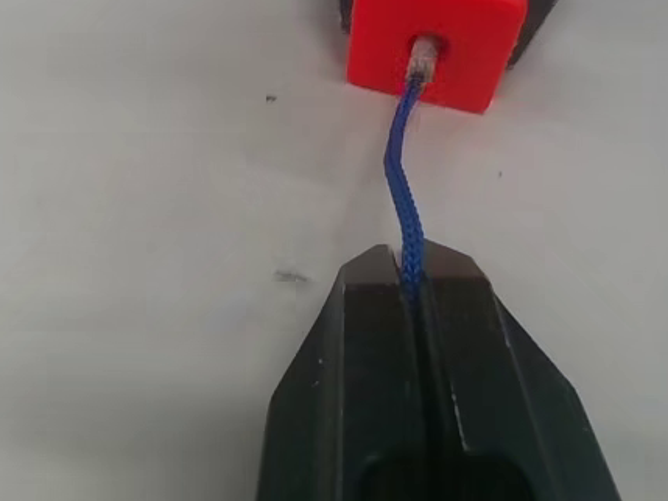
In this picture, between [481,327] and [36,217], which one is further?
[36,217]

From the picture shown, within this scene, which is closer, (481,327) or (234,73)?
(481,327)

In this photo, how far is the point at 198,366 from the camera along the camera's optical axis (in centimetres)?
10.5

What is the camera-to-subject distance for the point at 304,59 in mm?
135

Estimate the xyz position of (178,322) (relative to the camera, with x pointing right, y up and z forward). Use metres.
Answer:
(-0.027, -0.012, 0.109)

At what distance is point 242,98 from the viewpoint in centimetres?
13.2

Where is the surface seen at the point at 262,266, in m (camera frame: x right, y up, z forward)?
(-0.013, -0.003, 0.113)

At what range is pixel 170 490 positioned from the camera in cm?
9.6

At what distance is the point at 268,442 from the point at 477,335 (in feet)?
0.082

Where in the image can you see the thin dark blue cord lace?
(404, 193)

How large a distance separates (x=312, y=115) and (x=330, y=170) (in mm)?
14

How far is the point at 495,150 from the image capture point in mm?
127

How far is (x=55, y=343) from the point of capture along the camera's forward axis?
4.19 inches

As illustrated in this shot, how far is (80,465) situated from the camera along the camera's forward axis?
0.098 meters

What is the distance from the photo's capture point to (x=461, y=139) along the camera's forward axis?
12.7cm

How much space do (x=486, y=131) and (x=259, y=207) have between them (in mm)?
51

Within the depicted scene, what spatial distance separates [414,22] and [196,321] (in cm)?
6.7
